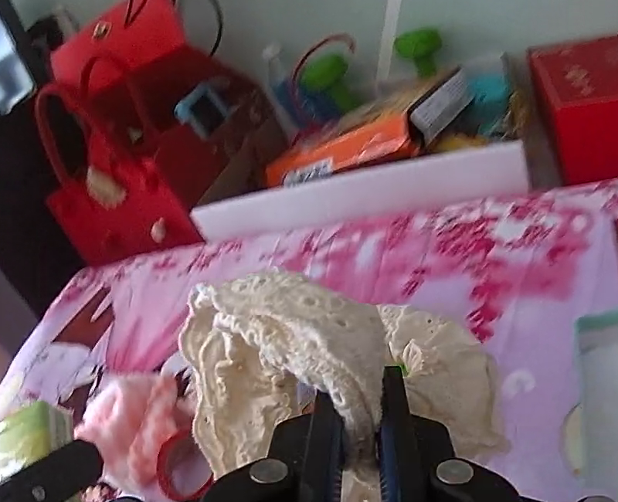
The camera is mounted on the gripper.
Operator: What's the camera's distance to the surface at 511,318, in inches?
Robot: The depth is 12.3 in.
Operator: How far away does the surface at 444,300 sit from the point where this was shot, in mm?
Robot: It's about 354 mm away.
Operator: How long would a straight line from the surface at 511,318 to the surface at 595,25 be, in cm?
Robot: Around 54.8 cm, point to point.
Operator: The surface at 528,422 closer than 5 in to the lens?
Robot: No.
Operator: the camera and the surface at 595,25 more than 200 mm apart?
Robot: Yes.
